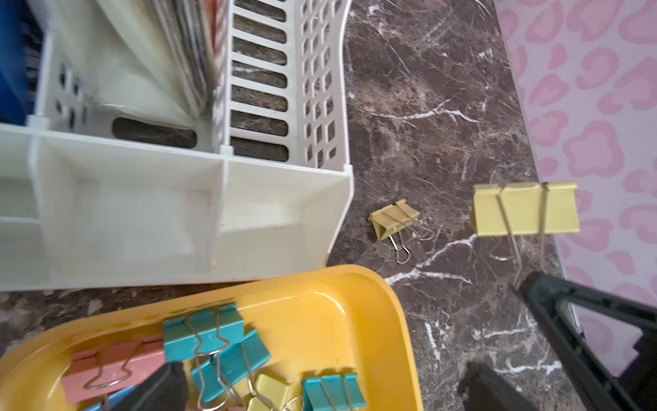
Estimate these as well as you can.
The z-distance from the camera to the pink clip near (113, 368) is 0.17 m.
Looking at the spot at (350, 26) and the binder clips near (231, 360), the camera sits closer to the binder clips near (231, 360).
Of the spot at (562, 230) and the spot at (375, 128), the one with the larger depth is the spot at (375, 128).
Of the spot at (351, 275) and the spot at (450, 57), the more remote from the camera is the spot at (450, 57).
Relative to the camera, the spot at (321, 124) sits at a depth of 0.24 m.
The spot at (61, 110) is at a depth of 0.15 m.
